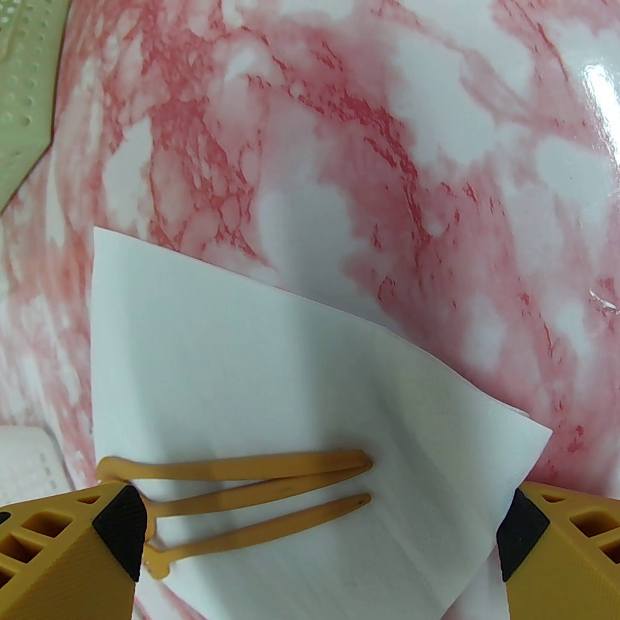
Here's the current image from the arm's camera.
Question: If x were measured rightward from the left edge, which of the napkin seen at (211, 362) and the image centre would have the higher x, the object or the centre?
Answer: the centre

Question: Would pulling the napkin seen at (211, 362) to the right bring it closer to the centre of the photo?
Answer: yes

